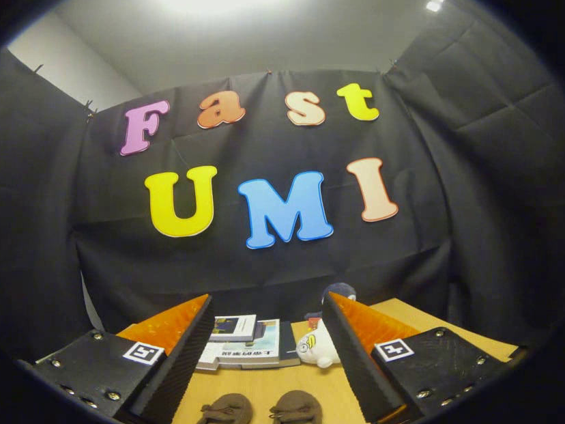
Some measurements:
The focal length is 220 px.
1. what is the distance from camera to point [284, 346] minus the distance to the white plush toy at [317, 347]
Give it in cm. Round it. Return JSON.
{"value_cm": 8}
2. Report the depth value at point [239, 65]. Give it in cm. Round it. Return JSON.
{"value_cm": 212}
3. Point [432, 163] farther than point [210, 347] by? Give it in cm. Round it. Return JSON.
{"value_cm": 35}
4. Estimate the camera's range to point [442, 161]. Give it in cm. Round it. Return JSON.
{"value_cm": 79}
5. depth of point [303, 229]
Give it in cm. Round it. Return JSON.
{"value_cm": 91}
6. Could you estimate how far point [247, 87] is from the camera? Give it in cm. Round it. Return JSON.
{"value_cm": 101}
